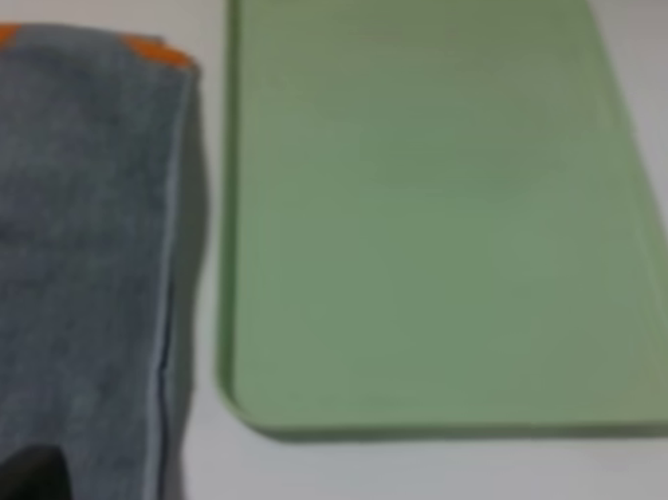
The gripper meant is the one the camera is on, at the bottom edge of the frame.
Question: Estimate how much forward motion is left before the fingertips come level with the tray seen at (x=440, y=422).
Answer: about 26.6 cm

Question: How far must I translate sideways so my jaws align with the tray?
Answer: right by 4.6 cm

